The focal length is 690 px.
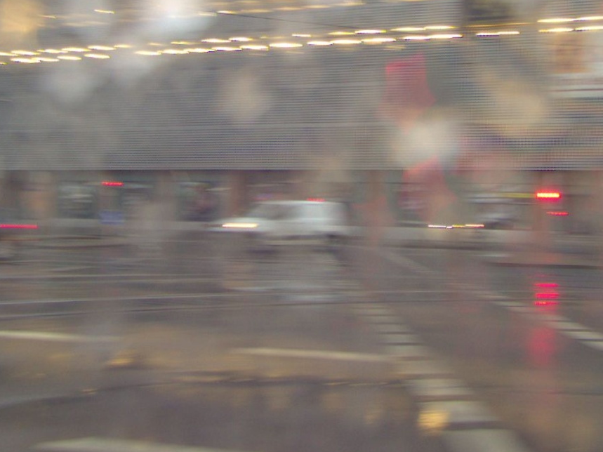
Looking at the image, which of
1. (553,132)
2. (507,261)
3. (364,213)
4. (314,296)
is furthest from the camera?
(364,213)

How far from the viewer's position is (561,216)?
47682 millimetres

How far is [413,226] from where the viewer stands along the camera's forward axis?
48.0 m

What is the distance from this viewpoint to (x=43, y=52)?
54717 mm

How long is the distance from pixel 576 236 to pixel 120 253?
31398mm

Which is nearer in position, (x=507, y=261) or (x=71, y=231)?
(x=507, y=261)

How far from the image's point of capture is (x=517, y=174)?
4631 cm

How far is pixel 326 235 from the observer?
84.4ft

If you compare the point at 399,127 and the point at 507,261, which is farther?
the point at 399,127

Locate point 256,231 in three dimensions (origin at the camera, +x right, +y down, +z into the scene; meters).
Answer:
(-1.59, 0.20, 24.29)

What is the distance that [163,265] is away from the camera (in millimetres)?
26840

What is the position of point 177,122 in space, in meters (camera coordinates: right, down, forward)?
(-9.35, -7.53, 51.60)

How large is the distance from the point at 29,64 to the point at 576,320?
179 ft

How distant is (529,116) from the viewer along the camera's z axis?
4553 cm

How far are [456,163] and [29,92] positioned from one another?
34219 mm

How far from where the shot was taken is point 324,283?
1009 inches

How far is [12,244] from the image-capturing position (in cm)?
1839

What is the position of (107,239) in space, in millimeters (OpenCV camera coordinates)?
(-7500, 498, 26313)

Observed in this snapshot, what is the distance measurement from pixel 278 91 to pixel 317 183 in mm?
6959

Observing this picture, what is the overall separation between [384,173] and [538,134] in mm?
10243

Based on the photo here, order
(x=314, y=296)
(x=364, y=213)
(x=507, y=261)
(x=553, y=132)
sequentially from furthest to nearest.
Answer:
1. (x=364, y=213)
2. (x=553, y=132)
3. (x=314, y=296)
4. (x=507, y=261)

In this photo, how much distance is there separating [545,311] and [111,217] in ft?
64.4

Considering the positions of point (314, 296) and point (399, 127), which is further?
point (399, 127)
